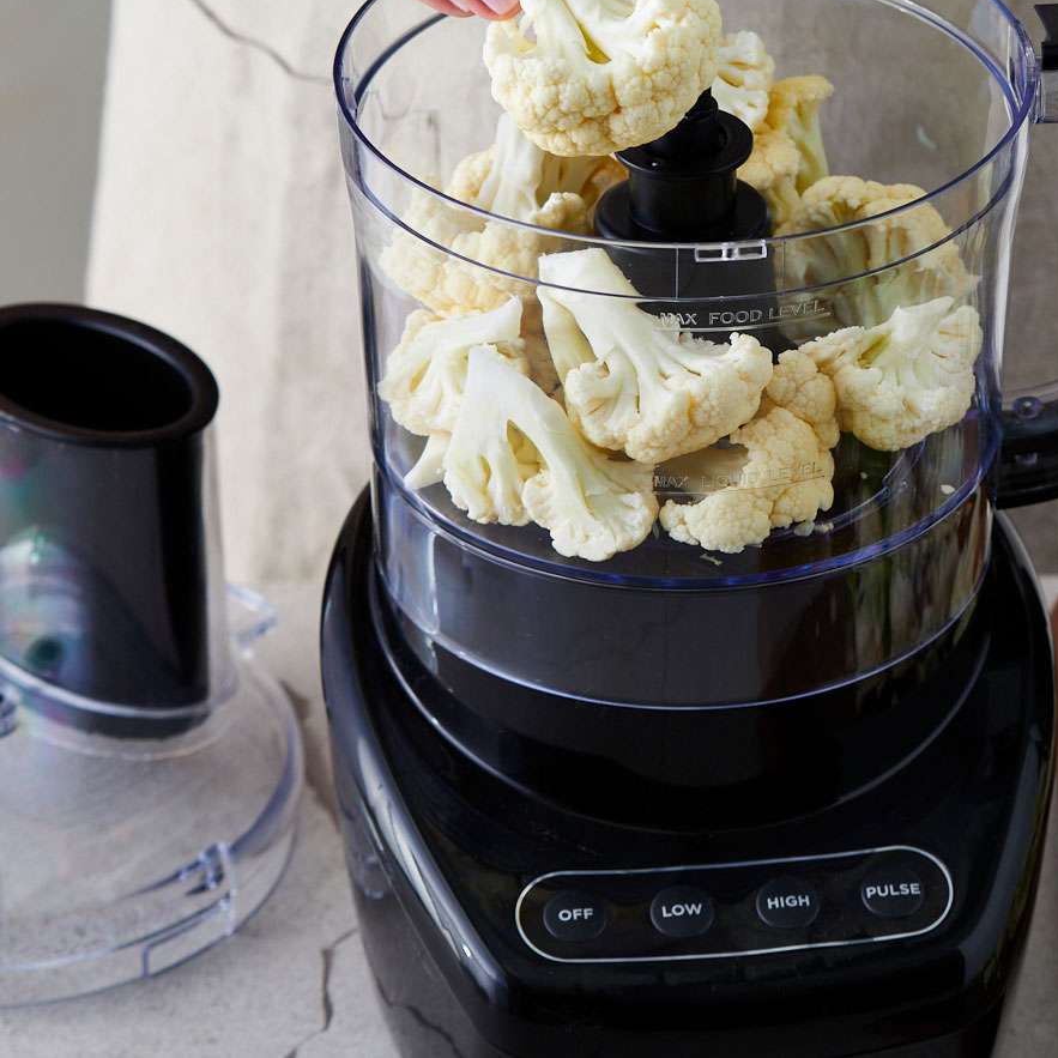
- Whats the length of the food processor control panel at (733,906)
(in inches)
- 4.4 inches
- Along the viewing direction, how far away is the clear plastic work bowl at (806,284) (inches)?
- 28.4 inches
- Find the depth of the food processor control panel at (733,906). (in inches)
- 28.6 inches
